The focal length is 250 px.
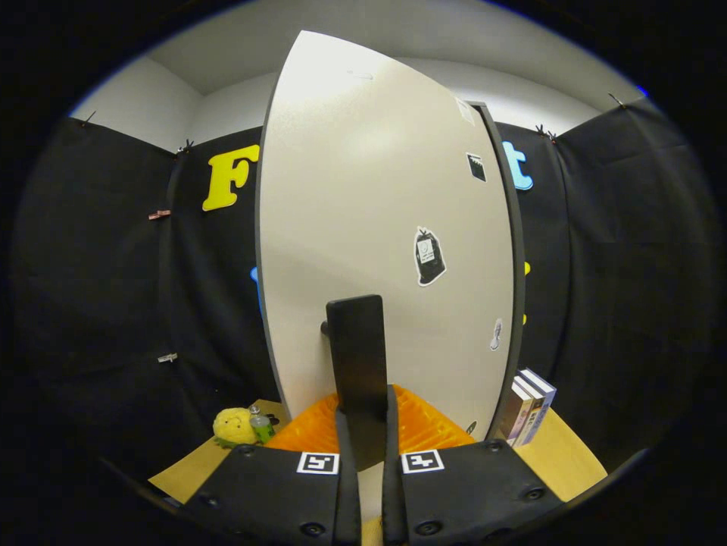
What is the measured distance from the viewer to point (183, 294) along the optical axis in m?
0.786

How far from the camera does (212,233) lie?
0.804 m

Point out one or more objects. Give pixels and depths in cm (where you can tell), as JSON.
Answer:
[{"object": "small green bottle", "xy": [261, 426], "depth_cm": 51.3}, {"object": "flat black upright handle", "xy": [356, 349]}, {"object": "wooden tabletop", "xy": [566, 459]}, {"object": "white shoe cabinet door", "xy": [372, 197]}]

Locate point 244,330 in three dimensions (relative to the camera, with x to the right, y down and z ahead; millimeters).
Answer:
(-421, 228, 788)

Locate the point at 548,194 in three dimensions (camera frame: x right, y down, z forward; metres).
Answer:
(0.704, -0.356, 0.711)

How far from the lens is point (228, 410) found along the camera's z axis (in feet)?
1.951

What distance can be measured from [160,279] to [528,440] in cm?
145.2

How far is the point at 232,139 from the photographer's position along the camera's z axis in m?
0.823

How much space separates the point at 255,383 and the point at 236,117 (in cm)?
142.2

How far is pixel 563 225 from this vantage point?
2.318 feet

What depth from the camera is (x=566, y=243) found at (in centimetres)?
70.6

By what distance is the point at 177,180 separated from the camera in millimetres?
811

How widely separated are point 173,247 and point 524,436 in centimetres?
142.8

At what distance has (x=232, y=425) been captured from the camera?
0.526 meters

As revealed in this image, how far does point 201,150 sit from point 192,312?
0.822 metres
